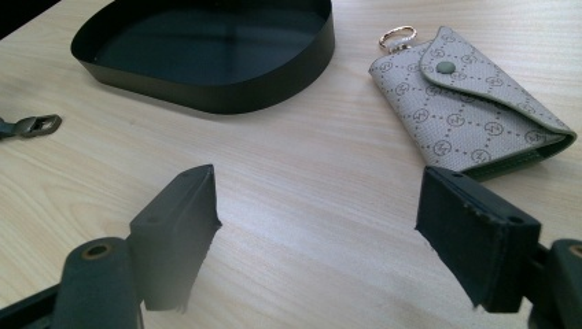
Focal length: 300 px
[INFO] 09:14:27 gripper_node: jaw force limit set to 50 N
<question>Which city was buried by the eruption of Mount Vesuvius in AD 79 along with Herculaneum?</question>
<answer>Pompeii was buried by the eruption along with Herculaneum.</answer>
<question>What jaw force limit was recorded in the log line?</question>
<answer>The jaw force limit was set to 50 N.</answer>
<question>What would a ruler say the pouch seen at (x=474, y=113) is, lengthwise in inches?</question>
<answer>4.0 in.</answer>
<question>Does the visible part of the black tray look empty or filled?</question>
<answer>Empty</answer>
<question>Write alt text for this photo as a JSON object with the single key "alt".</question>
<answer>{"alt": "Two dark gripper jaws over a light wood-grain table with a black tray and a grey patterned pouch"}</answer>
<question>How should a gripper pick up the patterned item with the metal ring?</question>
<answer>Grip its body gently across the sides</answer>
